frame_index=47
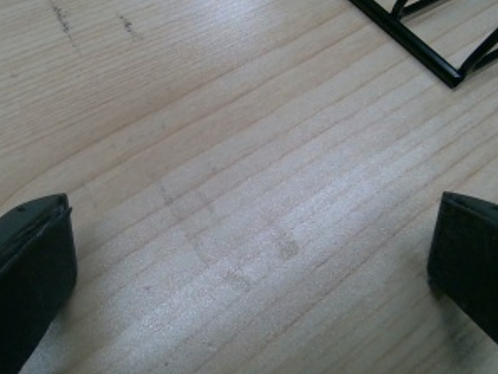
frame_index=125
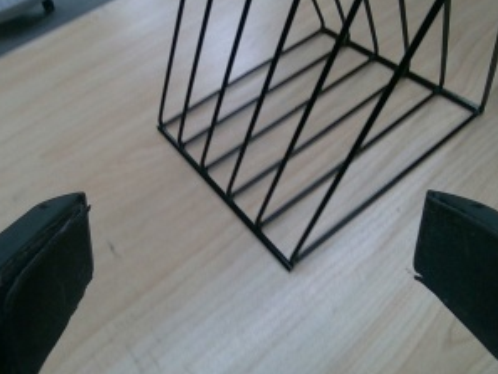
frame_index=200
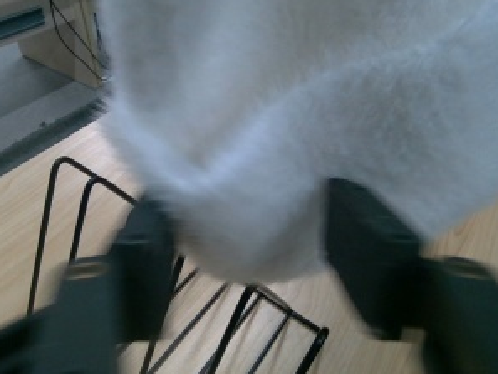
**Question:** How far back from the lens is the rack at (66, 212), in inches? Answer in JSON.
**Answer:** {"result_in": 15.0}

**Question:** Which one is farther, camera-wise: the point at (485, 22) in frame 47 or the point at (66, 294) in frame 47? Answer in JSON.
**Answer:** {"result": "point at (485, 22) in frame 47"}

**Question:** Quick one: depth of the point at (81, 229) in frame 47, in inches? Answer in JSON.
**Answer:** {"result_in": 4.0}

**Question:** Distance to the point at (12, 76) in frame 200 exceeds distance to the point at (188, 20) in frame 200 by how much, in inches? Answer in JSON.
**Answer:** {"result_in": 60.9}

